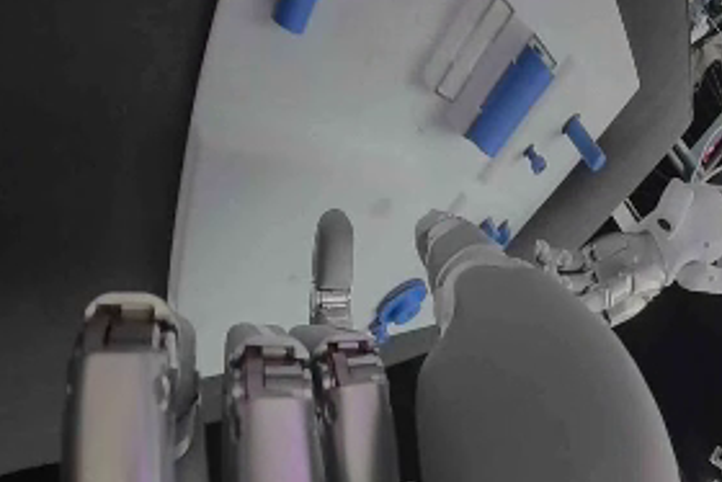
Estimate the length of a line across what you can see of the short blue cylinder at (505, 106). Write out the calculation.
True span ≈ 5.9 cm
Opposite edges: (476, 146), (542, 57)
Span in pixels = √((542 - 476)² + (146 - 57)²) = 111 px
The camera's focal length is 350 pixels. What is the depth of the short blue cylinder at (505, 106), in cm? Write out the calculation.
Distance from the camera = focal length · true span / span in pixels = 350 · 5.9 / 111 = 18.6 cm
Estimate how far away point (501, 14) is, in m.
0.155
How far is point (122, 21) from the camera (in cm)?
8.7
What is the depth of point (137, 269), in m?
0.167
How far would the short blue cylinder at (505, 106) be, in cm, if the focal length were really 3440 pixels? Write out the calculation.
Distance from the camera = focal length · true span / span in pixels = 3440 · 5.9 / 111 = 182.8 cm
